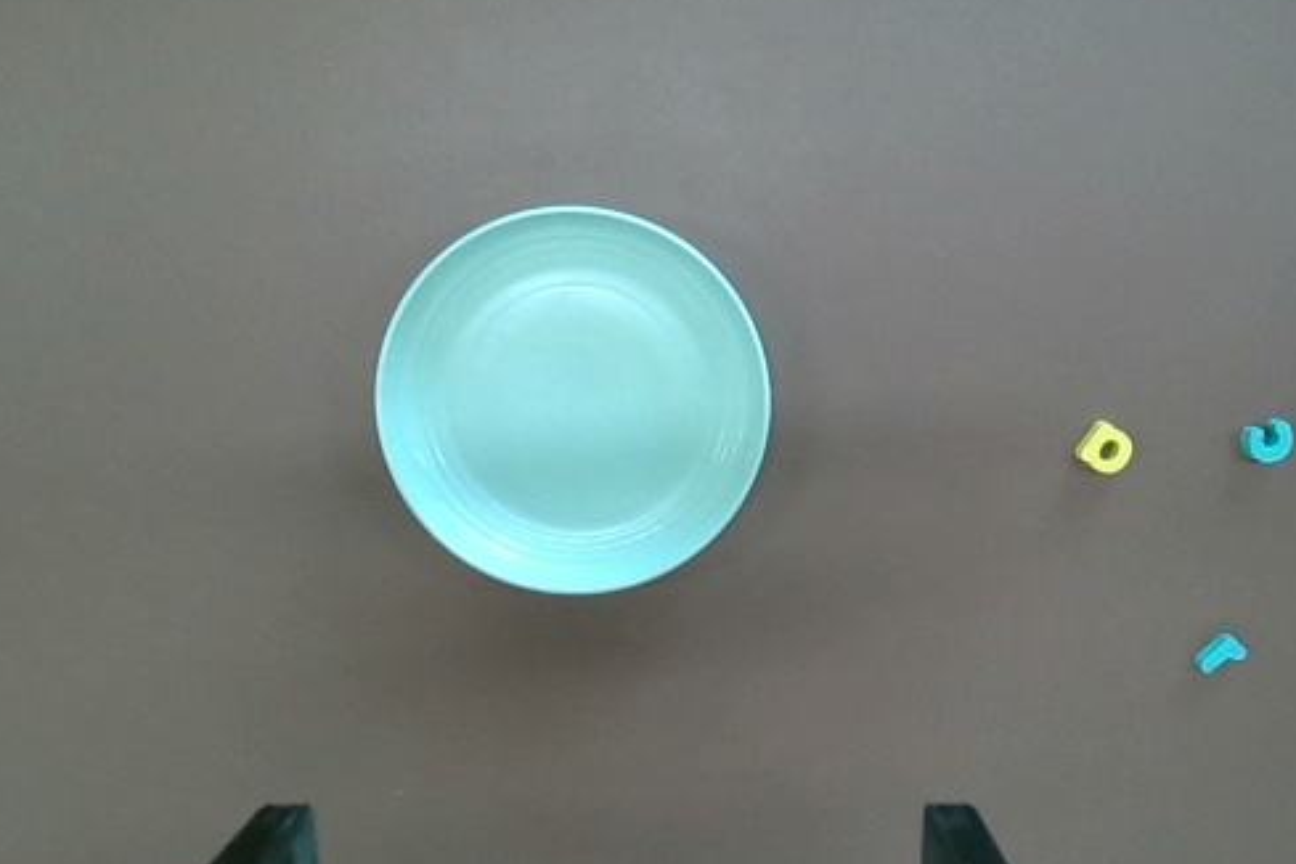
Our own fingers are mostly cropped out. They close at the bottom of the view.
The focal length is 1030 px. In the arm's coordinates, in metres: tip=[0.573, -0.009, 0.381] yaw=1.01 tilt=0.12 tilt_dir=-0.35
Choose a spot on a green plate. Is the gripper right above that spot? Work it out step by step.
Green plate: at (576, 396)
Going straight down, the gripper lands at: (647, 407)
Offset right in the image: about -0.037 m
Offset up in the image: about 0.006 m
Image right, in the arm's axes = (cos(yaw), sin(yaw)) = (cos(1.01), sin(1.01)) = (0.532, 0.847)
Image up, in the arm's axes = (-sin(yaw), cos(yaw)) = (-0.847, 0.532)
Move = offset right * image right + offset up * image up = -0.037 * (0.532, 0.847) + 0.006 * (-0.847, 0.532) = (-0.025, -0.028) m
Goal = tip + move = (0.573, -0.009) + (-0.025, -0.028) = (0.548, -0.037) m
Length of the move = sqrt((-0.025)^2 + (-0.028)^2) = 0.038 m
Lined up (within 0.02 m)? 0.038 >= 0.02, so no
